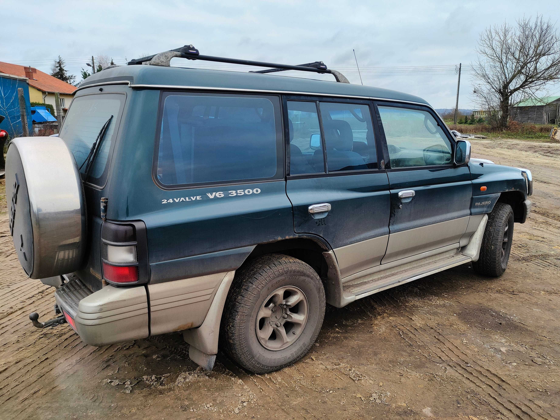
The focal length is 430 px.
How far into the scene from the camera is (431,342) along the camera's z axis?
347 centimetres

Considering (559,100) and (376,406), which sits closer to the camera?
(376,406)

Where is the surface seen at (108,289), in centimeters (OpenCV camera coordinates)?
(-92, 43, 232)

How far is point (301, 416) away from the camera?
2.57m

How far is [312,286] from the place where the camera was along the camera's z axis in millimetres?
3061

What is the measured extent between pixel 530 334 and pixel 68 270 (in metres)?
3.63

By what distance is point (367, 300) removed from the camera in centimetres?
429

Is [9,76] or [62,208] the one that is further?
[9,76]

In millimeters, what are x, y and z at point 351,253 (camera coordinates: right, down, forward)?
(551, 333, 3311)

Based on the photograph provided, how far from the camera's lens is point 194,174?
2.52 metres

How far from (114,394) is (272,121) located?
2027mm

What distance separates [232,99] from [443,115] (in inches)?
2174

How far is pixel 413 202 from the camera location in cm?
368

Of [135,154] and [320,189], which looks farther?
[320,189]

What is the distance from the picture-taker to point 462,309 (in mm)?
4137

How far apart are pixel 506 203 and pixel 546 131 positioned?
92.3ft

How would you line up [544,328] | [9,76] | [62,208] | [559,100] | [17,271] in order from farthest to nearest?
[559,100]
[9,76]
[17,271]
[544,328]
[62,208]

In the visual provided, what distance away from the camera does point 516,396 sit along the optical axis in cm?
281

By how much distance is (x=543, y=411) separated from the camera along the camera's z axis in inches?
105

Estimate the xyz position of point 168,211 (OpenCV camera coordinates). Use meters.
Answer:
(-0.61, 0.01, 2.38)

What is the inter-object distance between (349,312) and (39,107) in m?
36.0

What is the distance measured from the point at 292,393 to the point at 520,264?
4.10m

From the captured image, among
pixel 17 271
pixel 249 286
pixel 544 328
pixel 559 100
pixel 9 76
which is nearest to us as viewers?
pixel 249 286
